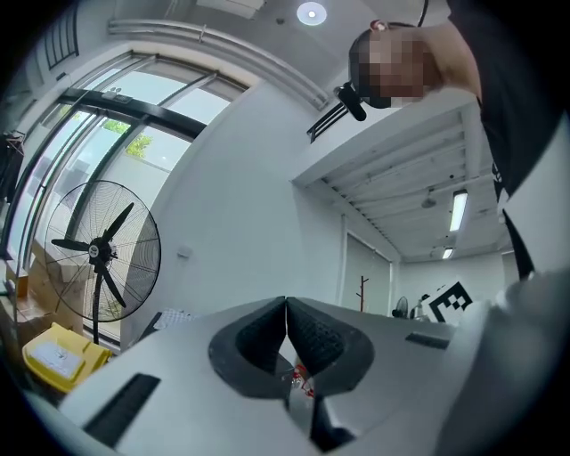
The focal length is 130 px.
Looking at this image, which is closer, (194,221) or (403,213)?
(194,221)

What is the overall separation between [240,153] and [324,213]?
5.165 feet

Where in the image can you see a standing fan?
(98, 254)

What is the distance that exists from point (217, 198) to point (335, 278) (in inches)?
82.84

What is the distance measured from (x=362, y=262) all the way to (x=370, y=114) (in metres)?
2.97

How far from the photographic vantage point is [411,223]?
103.43 inches

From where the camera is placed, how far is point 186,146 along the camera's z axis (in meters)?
1.50

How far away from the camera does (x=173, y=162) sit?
136.4cm

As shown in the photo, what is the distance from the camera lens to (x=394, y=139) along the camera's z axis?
1.17m

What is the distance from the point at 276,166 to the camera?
1.79 metres

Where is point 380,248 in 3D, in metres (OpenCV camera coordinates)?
(2.772, 0.613, 3.421)

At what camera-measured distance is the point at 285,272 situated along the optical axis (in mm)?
1586

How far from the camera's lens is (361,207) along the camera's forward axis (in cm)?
265.4

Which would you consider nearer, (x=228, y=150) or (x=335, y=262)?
(x=228, y=150)

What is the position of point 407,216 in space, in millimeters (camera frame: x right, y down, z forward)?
(2756, -252, 2424)

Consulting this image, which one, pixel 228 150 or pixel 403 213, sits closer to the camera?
pixel 228 150

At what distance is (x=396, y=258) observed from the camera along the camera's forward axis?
4.38 meters

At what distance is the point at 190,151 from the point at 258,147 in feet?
2.90
